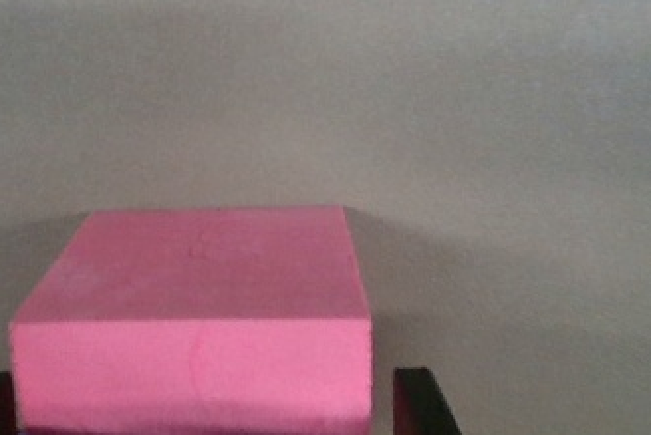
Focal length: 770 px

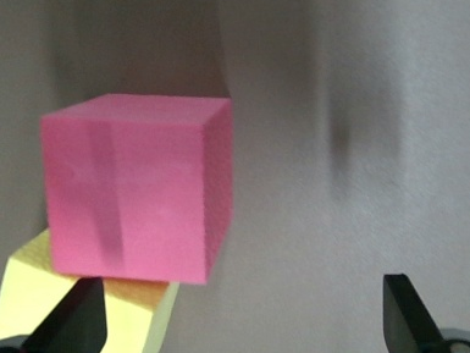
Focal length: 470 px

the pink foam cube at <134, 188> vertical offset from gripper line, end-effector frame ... up: 3 cm
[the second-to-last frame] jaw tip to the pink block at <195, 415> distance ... 4 cm
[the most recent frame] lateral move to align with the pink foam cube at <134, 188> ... left: 4 cm
